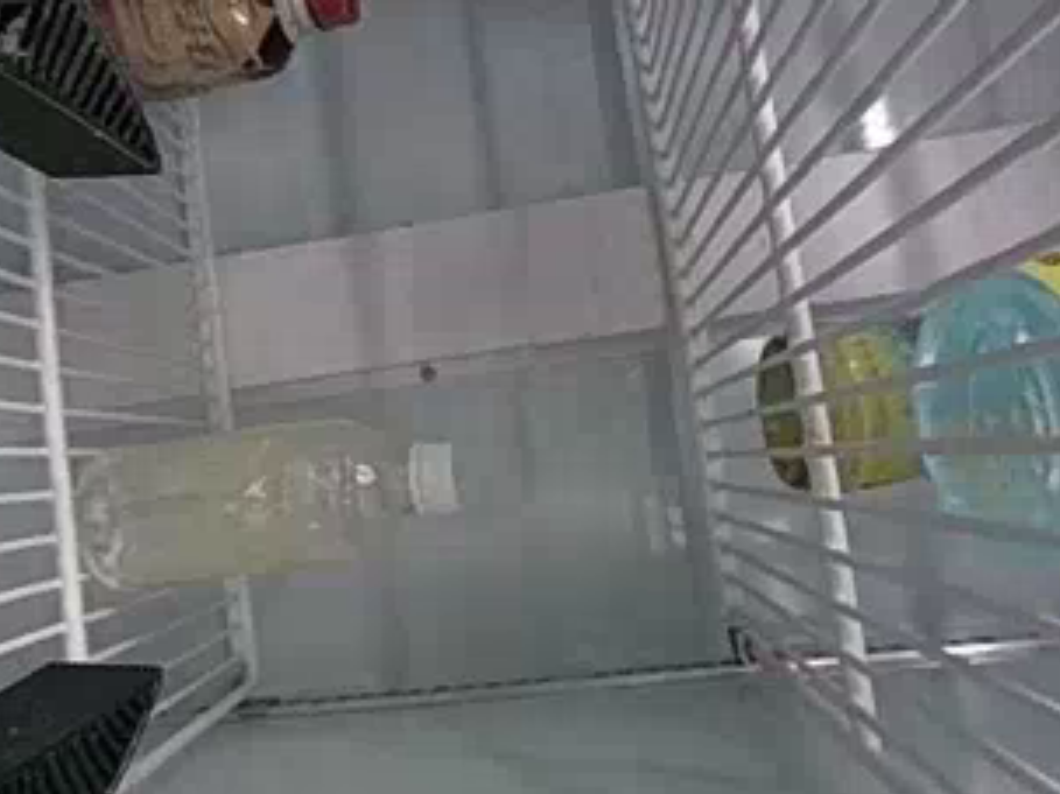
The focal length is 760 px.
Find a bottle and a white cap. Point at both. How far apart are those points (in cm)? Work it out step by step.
Bottle: pixel (264, 498), depth ~ 29.9 cm
White cap: pixel (428, 463), depth ~ 30.2 cm
Offset in the image plane ~ 6.6 cm
Depth offset = 30.2 - 29.9 = 0.3 cm
Total distance = sqrt(offset in the image plane**2 + depth offset**2) = sqrt(6.6**2 + 0.3**2) = 6.6 cm
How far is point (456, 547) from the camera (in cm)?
46.8
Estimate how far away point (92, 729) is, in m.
0.15
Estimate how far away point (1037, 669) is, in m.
0.35
